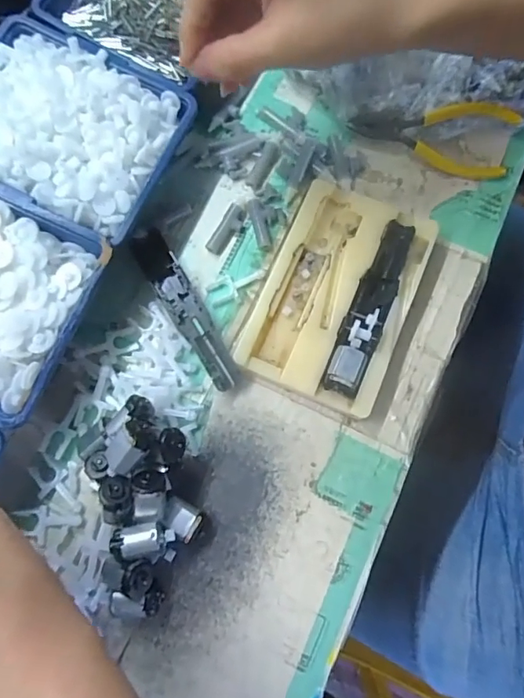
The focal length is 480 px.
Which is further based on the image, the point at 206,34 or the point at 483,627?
the point at 483,627

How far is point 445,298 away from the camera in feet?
1.060

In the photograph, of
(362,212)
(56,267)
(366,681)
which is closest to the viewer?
(56,267)

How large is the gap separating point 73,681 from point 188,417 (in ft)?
0.467

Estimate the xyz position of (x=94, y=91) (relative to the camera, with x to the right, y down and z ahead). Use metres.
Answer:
(-0.106, -0.163, 0.288)

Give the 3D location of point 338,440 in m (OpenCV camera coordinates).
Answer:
(0.047, 0.056, 0.304)

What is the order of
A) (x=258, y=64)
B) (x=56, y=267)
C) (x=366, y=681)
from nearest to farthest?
1. (x=258, y=64)
2. (x=56, y=267)
3. (x=366, y=681)

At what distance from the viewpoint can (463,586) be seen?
377mm

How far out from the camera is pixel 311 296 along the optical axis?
1.000 feet

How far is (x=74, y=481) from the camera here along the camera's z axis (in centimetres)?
29.8

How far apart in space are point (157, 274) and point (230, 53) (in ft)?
0.492

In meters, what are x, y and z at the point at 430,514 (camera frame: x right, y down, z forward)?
(0.152, 0.148, 0.450)

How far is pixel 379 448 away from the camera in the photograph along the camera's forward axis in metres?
0.303

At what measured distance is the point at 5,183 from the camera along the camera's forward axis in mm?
275

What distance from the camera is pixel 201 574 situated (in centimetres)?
29.0

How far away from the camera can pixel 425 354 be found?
1.037 feet

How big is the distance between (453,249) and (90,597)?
1.035ft

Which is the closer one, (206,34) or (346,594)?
(206,34)

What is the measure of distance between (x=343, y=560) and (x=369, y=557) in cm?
1.6

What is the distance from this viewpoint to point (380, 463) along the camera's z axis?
0.301 metres

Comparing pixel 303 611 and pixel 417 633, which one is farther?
pixel 417 633

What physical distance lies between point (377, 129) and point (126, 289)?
0.701 feet

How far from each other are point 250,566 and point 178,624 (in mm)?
51
